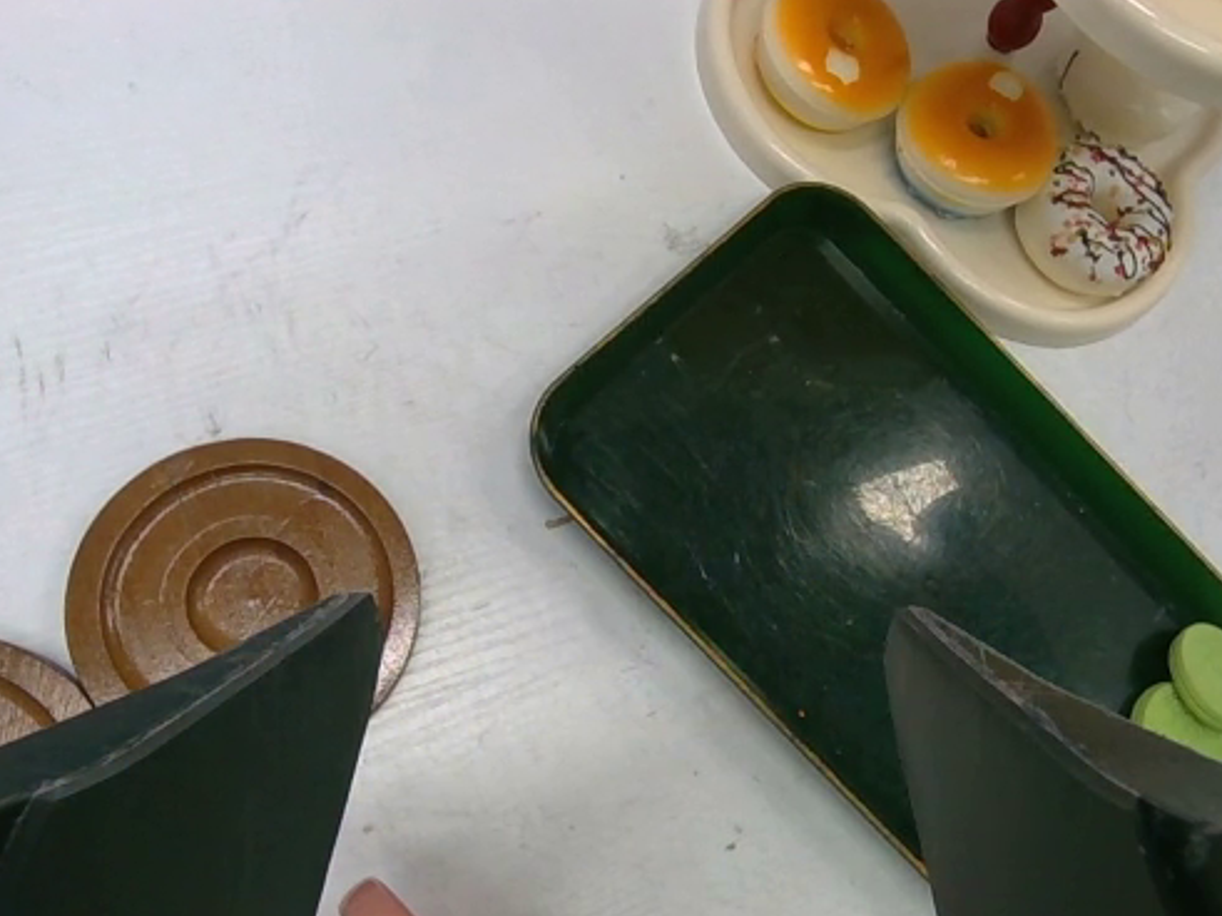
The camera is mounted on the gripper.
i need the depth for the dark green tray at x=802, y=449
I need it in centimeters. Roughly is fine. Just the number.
39

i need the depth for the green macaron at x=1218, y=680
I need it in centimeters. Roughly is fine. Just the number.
39

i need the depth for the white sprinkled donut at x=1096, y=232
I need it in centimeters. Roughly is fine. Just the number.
41

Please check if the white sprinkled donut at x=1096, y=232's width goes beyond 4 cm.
Yes

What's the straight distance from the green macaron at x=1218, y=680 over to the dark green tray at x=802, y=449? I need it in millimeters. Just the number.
194

